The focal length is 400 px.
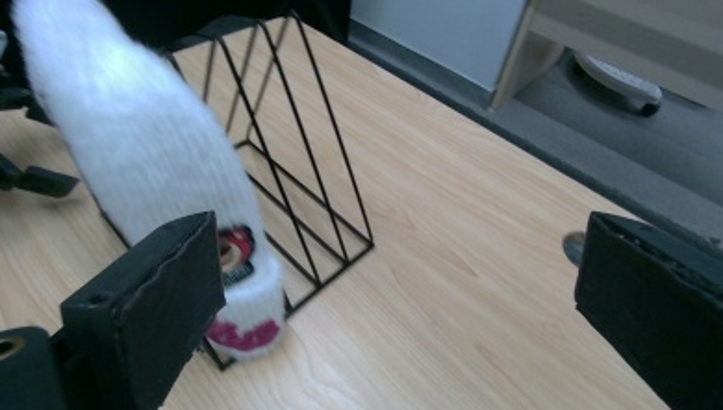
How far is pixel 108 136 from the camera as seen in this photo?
0.17m

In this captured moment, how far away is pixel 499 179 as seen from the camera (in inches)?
17.13

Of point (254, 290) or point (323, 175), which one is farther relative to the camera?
point (323, 175)

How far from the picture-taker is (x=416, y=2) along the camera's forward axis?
1.50 metres

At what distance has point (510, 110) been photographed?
1528mm

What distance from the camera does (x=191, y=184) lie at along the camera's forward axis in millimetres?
201

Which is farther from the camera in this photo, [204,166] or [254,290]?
[254,290]

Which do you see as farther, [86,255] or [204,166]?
[86,255]

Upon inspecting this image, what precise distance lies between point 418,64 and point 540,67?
51.2 centimetres

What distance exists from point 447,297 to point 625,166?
1341 mm

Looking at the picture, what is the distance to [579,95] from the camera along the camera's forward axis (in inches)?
64.39

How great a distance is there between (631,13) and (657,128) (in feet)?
2.06

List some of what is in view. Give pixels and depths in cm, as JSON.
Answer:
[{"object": "rack", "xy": [291, 154], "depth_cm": 43.4}, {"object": "beanie", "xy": [134, 154], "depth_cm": 18.0}]

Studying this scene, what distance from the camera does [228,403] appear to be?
27.2 centimetres

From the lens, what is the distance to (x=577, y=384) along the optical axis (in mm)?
298

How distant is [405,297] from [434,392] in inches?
2.96

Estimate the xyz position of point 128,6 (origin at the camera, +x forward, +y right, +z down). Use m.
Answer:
(1.328, -0.772, -0.659)

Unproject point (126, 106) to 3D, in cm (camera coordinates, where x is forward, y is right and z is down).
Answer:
(17.4, -10.2, -4.3)
